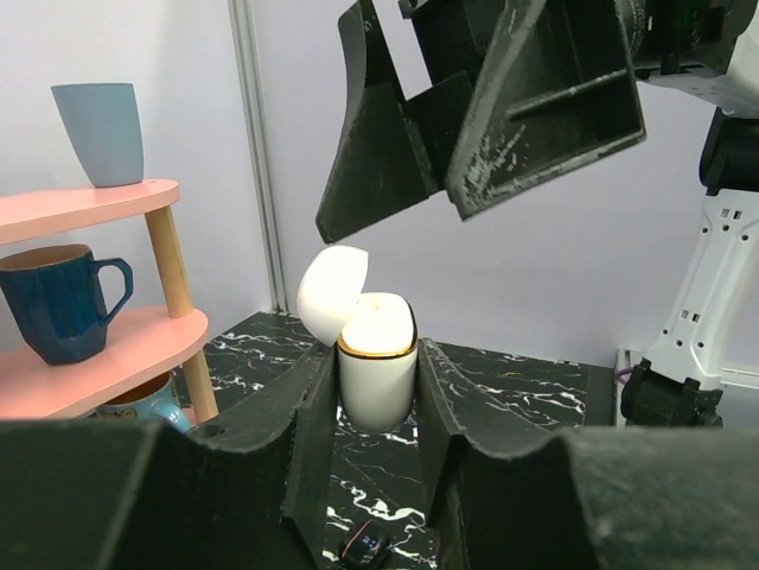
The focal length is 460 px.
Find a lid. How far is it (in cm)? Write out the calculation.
Pixel: (333, 279)
Edge pixels: (300, 283), (357, 301)
Apparent size = √((357 - 300)² + (301 - 283)²) = 60 px
Real size ≈ 1.8 cm
Depth = focal length × real size / apparent size = 460 × 1.8 / 60 = 13.8 cm
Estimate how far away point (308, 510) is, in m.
0.081
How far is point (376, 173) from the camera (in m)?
0.216
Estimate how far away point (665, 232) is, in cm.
72.1
